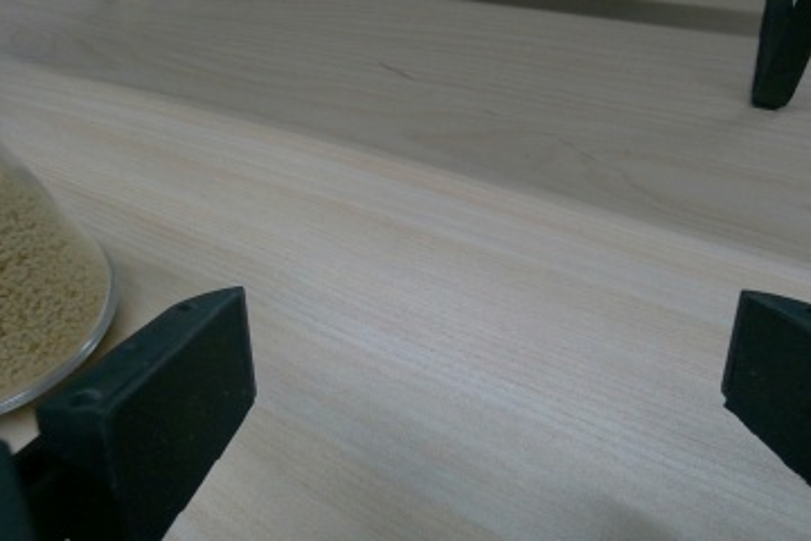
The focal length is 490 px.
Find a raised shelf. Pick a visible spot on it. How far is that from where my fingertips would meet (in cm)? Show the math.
Where the fingertips would meet: pixel (479, 298), depth ≈ 11.2 cm
Raised shelf: pixel (787, 50), depth ≈ 26.0 cm
Forward = object depth − fingertip depth = 26.0 − 11.2 = 14.8 cm
Right of the fingertips ≈ 17.7 cm
Down from the fingertips ≈ -12.4 cm
Total distance = √(forward² + right² + down²) = √(14.8² + 17.7² + (-12.4)²) = 26.2 cm
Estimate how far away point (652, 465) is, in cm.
15.2
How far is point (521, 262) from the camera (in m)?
0.214
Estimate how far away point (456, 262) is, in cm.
21.6
